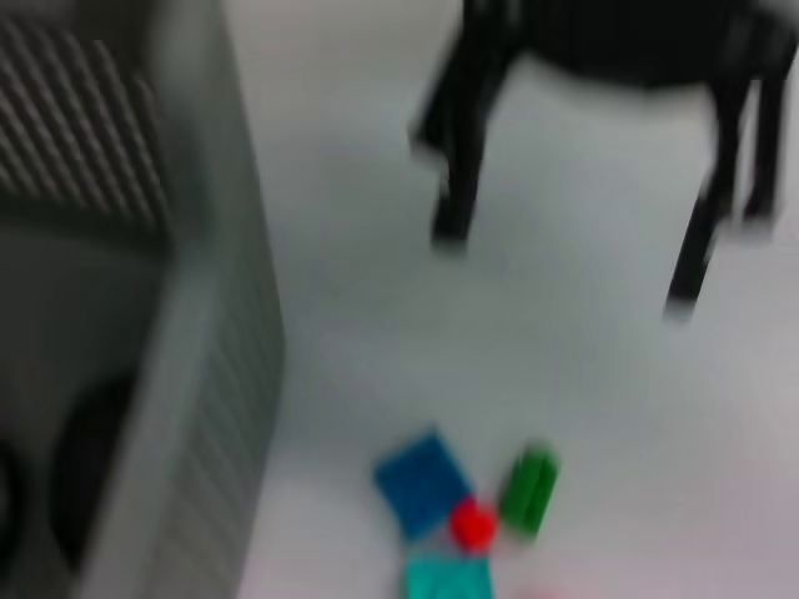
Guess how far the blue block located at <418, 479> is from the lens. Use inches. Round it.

Approx. 12 in

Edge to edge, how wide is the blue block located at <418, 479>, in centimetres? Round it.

Approx. 3 cm

